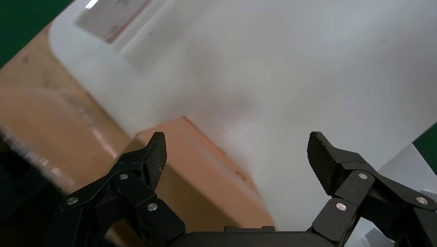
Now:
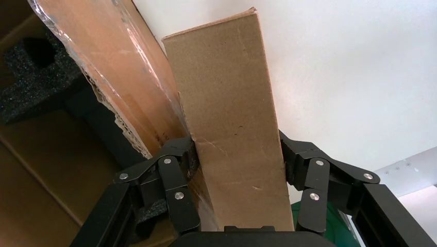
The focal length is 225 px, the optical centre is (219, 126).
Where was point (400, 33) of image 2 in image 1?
[315, 87]
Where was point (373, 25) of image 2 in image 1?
[294, 86]
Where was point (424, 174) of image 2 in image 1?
hidden
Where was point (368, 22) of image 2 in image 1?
[289, 84]
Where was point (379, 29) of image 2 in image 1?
[299, 87]
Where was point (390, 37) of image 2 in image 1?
[310, 91]
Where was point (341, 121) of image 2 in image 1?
[297, 163]
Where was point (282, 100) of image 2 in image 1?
[241, 157]
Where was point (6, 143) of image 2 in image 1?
out of view
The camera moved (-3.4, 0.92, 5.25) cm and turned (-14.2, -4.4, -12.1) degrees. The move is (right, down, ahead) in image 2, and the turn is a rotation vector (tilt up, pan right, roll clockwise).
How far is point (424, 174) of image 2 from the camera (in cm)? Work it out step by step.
Match in image 1: hidden, so can't triangulate
Depth: about 80.5 cm
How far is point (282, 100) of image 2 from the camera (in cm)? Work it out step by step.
Match in image 1: (241, 157)
Lens distortion: small
With the camera's turn undone = (241, 157) rotated by (14.2, 4.4, 12.1) degrees = (257, 107)
Shift in x = 257 - 282 = -25 px
Pixels from centre = 257 - 219 = 38 px
Depth = (focal length * move right - pixels from centre * move ahead) / shift = (225 * (-3.4) - 38 * 5.25) / (-25) = (-765 - 199.5) / (-25) = -964.5 / (-25) = 38.6 cm
